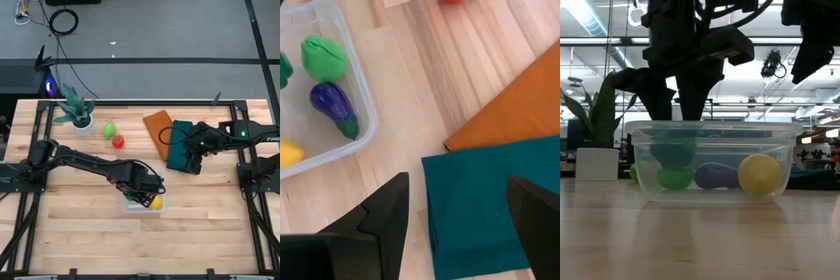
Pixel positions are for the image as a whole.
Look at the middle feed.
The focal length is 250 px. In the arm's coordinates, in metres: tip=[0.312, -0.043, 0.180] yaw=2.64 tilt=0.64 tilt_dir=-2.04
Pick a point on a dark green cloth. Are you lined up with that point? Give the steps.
Dark green cloth: pixel (535, 165)
Going straight down, the gripper lands at: (444, 203)
Offset right in the image ≈ 0.101 m
Offset up in the image ≈ 0.042 m
Image right, in the arm's axes = (cos(yaw), sin(yaw)) = (cos(2.64), sin(2.64)) = (-0.877, 0.481)
Image up, in the arm's axes = (-sin(yaw), cos(yaw)) = (-0.481, -0.877)
Move = offset right × image right + offset up × image up = 0.101 × (-0.877, 0.481) + 0.042 × (-0.481, -0.877) = (-0.109, 0.012) m
Goal = tip + move = (0.312, -0.043) + (-0.109, 0.012) = (0.203, -0.031) m
Length of the move = √((-0.109)² + 0.012²) = 0.110 m
Lined up (within 0.02 m)? 0.110 ≥ 0.02, so no
